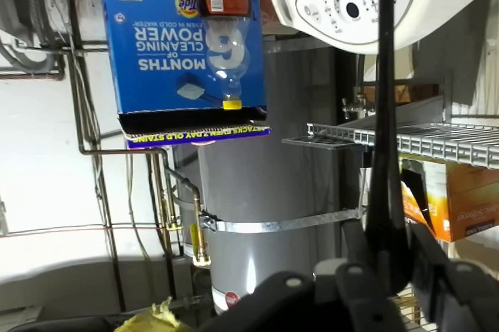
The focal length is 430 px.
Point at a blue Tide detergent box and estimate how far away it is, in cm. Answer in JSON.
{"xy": [166, 90], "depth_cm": 85.2}
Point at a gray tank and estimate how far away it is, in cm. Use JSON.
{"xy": [272, 254], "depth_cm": 141.0}
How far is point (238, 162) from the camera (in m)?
1.363
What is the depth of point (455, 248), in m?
1.074
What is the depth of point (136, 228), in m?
2.358
